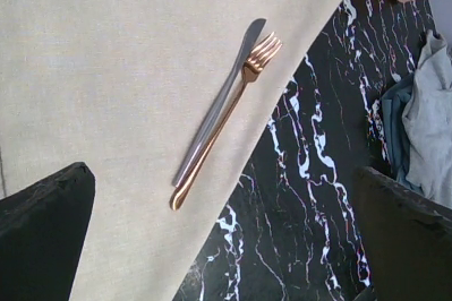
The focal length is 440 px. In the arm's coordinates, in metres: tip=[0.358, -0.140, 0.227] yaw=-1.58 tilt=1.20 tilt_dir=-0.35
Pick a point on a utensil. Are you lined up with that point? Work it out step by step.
Utensil: pixel (263, 53)
Spot straight below the gripper: (29, 190)
Gap right in the image ≈ 0.217 m
Gap up in the image ≈ 0.150 m
Image right, in the arm's axes = (cos(yaw), sin(yaw)) = (cos(-1.58), sin(-1.58)) = (-0.009, -1.000)
Image up, in the arm's axes = (-sin(yaw), cos(yaw)) = (1.000, -0.009)
Move = gap right × image right + gap up × image up = 0.217 × (-0.009, -1.000) + 0.150 × (1.000, -0.009) = (0.148, -0.218) m
New position = tip + move = (0.358, -0.140) + (0.148, -0.218) = (0.506, -0.358) m
Length of the move = √(0.148² + (-0.218)²) = 0.263 m
Lined up (within 0.02 m)? 0.263 ≥ 0.02, so no
